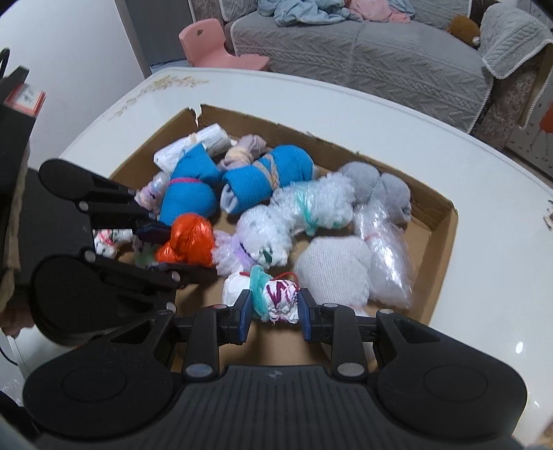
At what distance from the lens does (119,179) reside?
20.9 centimetres

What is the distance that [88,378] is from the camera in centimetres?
4.2

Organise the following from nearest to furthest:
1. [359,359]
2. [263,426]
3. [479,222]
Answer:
[263,426]
[359,359]
[479,222]

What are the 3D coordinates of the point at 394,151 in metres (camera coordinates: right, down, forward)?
(0.128, -0.099, 0.243)

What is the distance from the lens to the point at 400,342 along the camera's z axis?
0.064 m

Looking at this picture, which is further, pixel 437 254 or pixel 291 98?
pixel 291 98

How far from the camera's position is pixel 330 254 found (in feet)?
0.495

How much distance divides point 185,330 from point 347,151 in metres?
0.183

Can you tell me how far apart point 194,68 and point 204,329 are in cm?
51.0

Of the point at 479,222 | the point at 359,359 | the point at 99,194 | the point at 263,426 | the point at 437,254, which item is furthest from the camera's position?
the point at 479,222

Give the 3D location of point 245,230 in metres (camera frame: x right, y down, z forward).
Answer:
(-0.024, -0.007, 0.172)

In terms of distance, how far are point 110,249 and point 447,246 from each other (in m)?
0.290

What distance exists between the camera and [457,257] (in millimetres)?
182

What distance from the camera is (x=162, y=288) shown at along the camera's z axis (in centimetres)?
13.9

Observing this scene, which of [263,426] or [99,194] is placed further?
[99,194]

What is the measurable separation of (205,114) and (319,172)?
15.5 centimetres

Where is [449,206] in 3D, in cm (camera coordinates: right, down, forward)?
(13.7, -2.7, 16.6)

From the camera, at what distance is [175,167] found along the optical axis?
8.12 inches

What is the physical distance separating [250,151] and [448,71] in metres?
0.812

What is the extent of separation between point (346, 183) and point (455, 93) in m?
0.826

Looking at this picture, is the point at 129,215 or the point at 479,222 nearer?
the point at 129,215

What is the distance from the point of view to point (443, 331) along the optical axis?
6.13 inches

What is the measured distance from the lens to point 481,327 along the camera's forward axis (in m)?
0.150
